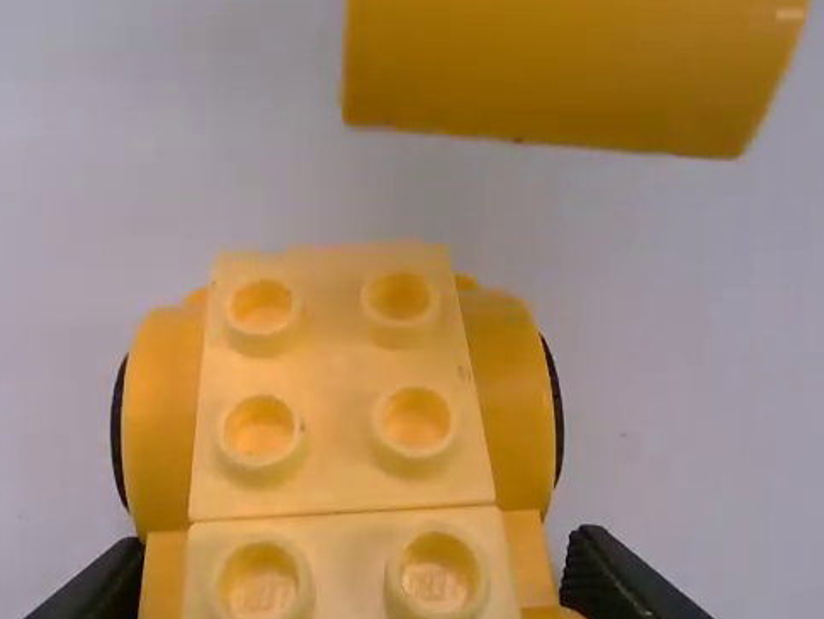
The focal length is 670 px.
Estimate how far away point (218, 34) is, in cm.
18.9
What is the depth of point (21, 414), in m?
0.12
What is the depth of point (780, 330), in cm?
13.3
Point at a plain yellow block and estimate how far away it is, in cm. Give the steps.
Location: (563, 28)
Endpoints: (345, 37), (797, 37)
Span in the image = 797 - 345 = 452 px
Real span ≈ 3.2 cm
Depth = focal length × real span / span in the image = 670 × 3.2 / 452 = 4.7 cm
